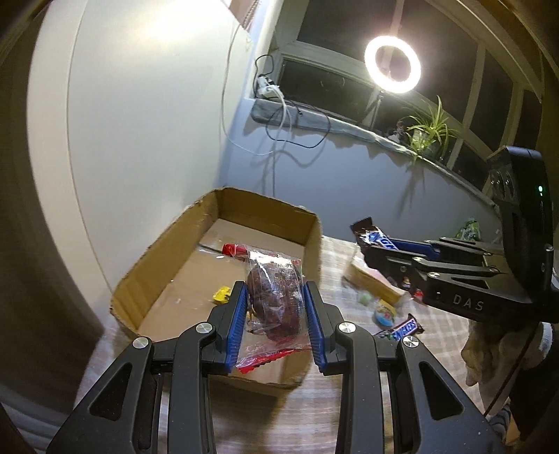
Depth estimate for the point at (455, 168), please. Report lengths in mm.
1316 mm
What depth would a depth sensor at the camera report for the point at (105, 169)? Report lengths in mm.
145 mm
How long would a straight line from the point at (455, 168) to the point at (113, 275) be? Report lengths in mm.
2164 mm
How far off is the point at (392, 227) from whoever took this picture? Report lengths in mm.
830 mm
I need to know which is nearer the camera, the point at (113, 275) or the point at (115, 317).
The point at (115, 317)
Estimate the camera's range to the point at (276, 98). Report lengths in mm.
650 mm
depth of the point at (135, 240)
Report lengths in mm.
234 mm
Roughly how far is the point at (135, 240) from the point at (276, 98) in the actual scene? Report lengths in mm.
660 mm
